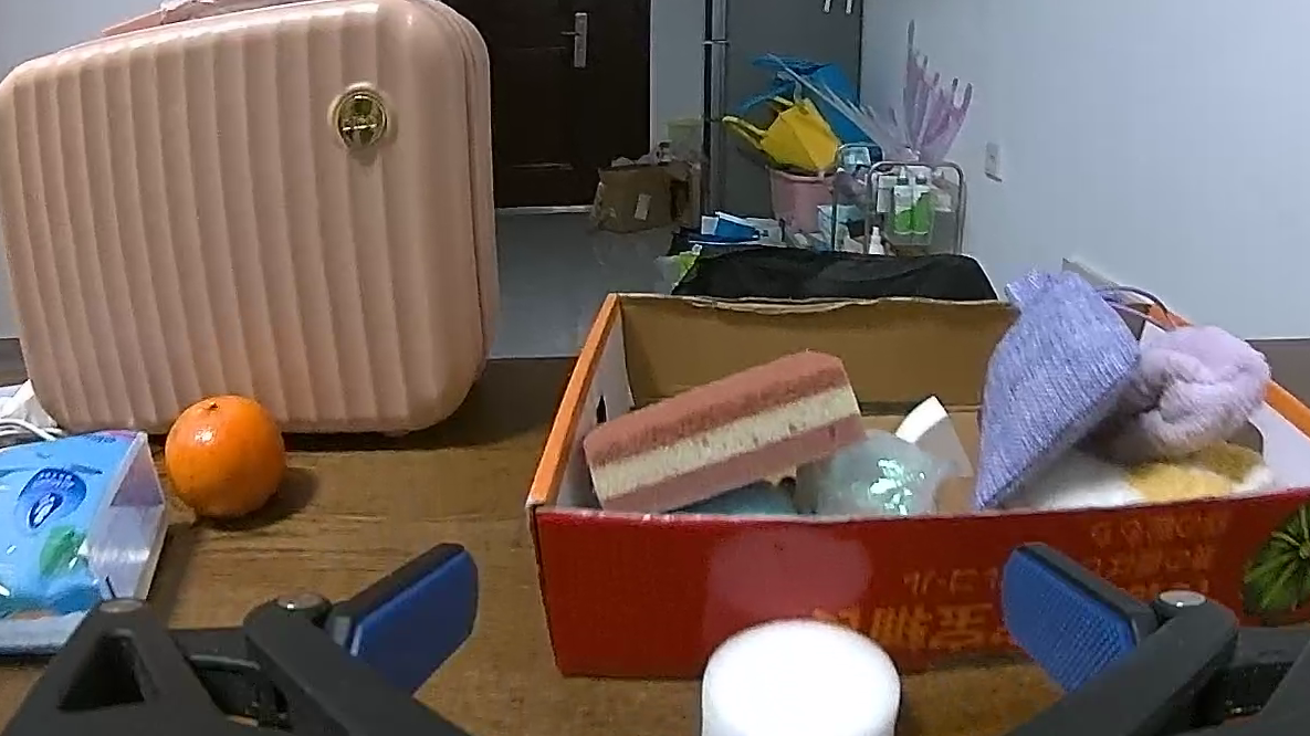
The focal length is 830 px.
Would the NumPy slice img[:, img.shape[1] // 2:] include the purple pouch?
Yes
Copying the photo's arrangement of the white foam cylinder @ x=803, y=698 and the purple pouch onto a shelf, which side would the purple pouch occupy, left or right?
Right
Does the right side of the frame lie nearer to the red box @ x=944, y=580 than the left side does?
Yes
